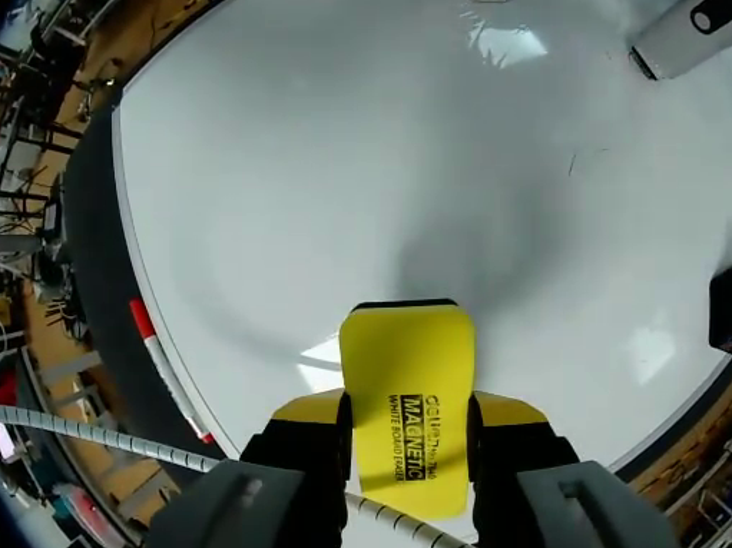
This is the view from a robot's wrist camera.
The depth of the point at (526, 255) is 17 centimetres.
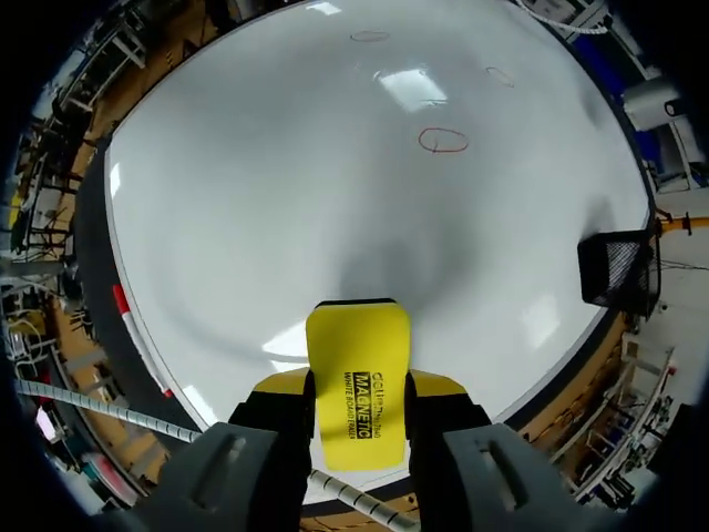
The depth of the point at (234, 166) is 16 centimetres.
